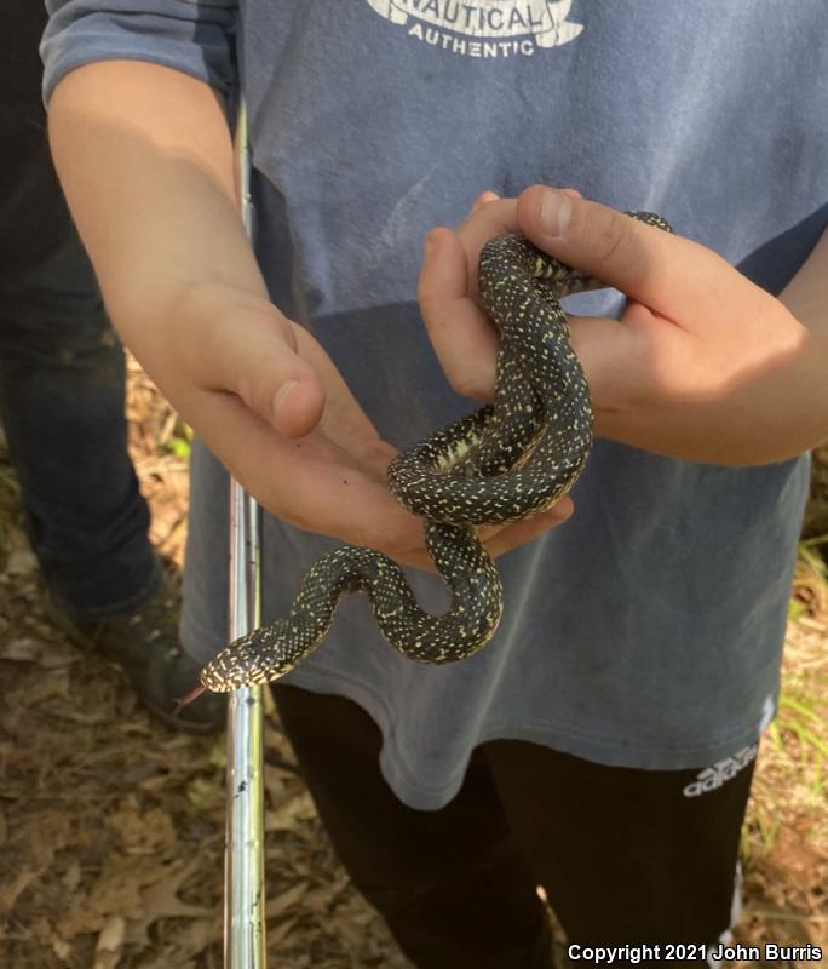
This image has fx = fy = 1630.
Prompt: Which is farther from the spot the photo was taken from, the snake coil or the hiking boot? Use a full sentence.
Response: Between the hiking boot and the snake coil, the one that lies farther from the camera is the hiking boot.

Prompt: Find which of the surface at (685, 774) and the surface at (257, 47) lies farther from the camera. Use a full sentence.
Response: Between the surface at (685, 774) and the surface at (257, 47), the object deeper in the scene is the surface at (685, 774).

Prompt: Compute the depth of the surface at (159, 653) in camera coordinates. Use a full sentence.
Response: From where the picture was taken, the surface at (159, 653) is about 130.9 centimeters away.

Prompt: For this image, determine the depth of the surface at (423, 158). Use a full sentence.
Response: From the look of it, the surface at (423, 158) is 68.1 centimeters from the camera.

